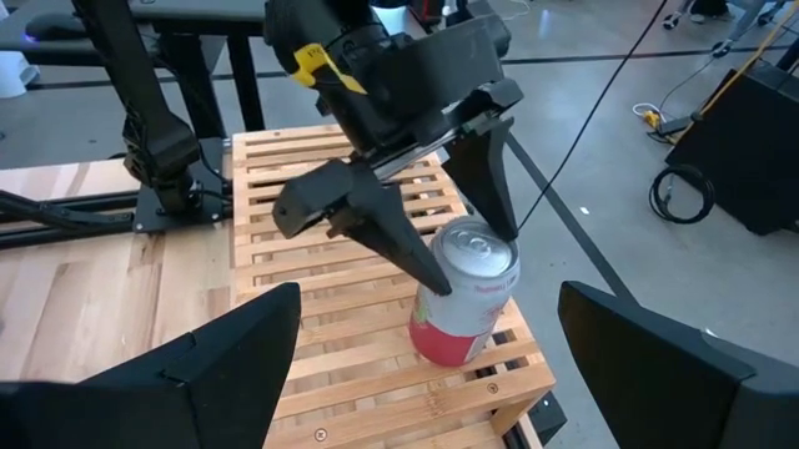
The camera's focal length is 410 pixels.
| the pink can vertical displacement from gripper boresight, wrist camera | 3.6 in down |
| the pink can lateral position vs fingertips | 1.4 in right |
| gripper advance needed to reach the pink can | 5.6 in |
